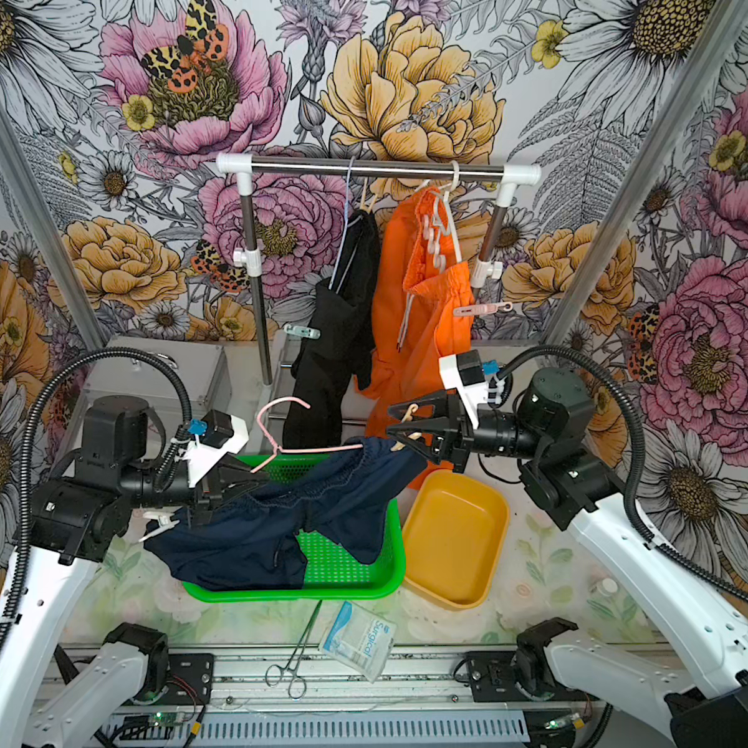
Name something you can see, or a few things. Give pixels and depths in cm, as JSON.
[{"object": "metal surgical scissors", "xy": [297, 687], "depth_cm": 75.1}, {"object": "pink clothespin", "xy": [461, 310], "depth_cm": 67.5}, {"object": "yellow plastic tray", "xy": [456, 525], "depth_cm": 93.0}, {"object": "surgical mask packet", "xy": [360, 639], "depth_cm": 78.9}, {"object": "white hanger", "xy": [452, 224], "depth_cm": 70.4}]
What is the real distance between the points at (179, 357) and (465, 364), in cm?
62.7
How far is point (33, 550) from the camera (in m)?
0.431
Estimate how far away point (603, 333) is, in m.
1.066
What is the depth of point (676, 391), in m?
0.859
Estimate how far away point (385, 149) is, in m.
0.903
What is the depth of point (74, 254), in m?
1.061
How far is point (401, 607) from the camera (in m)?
0.826
